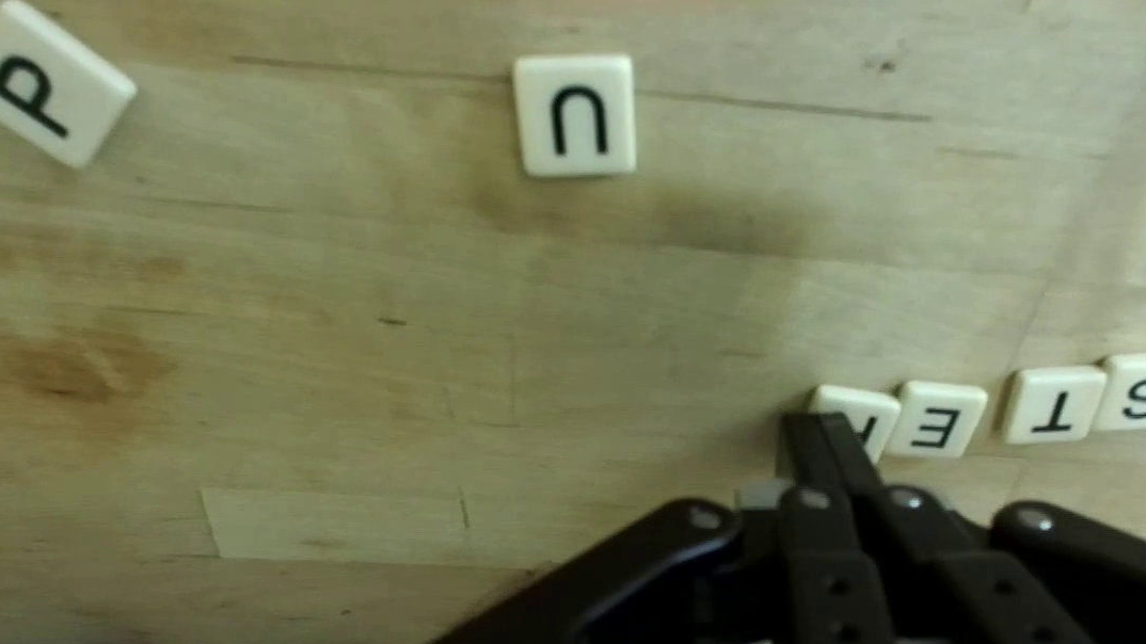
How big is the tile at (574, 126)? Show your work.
True span ≈ 1.9 cm
Endpoints: (572, 56), (577, 175)
Apparent span = √((577 − 572)² + (175 − 56)²) = 119 px
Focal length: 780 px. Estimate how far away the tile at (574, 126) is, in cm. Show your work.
Depth = focal length × true span / apparent span = 780 × 1.9 / 119 = 12.5 cm
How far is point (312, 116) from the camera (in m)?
0.13
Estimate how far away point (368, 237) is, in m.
0.14
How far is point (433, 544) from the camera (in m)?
0.19
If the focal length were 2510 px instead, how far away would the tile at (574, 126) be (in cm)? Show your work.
Depth = focal length × true span / apparent span = 2510 × 1.9 / 119 = 40.1 cm
